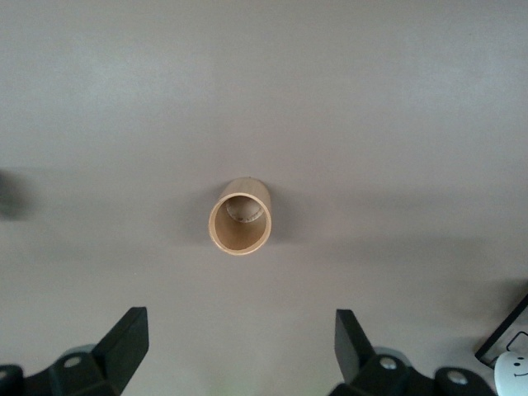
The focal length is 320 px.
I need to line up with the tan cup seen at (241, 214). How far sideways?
26 mm left

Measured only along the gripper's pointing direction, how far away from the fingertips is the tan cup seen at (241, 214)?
358 mm

